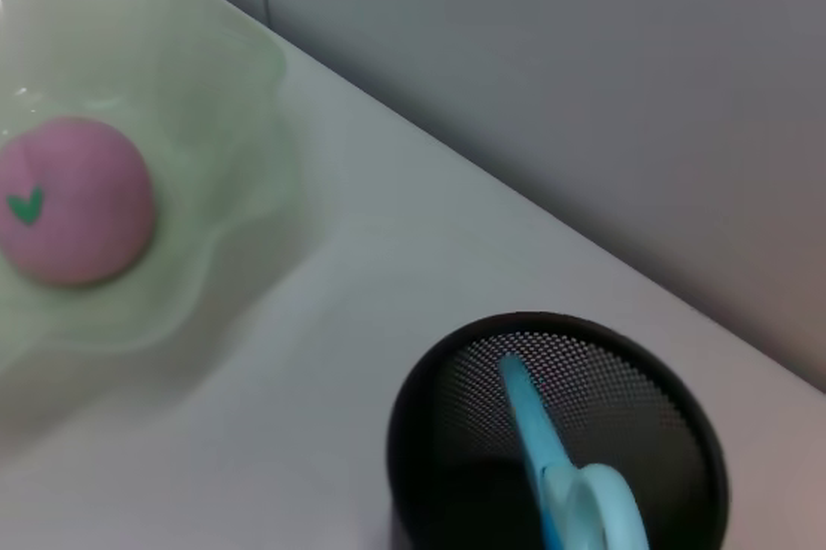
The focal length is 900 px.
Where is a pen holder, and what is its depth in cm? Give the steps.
Position in the image: (670, 407)
Endpoints: (388, 431), (713, 431)
Span in the image = 713 − 388 = 325 px
Physical span ≈ 8.2 cm
Distance from the camera = focal length × physical span / span in the image = 900 × 8.2 / 325 = 22.7 cm
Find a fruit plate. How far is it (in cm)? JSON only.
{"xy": [222, 81], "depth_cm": 39.6}
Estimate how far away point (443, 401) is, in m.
0.252
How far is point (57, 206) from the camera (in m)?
0.346
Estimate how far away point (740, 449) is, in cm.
33.1
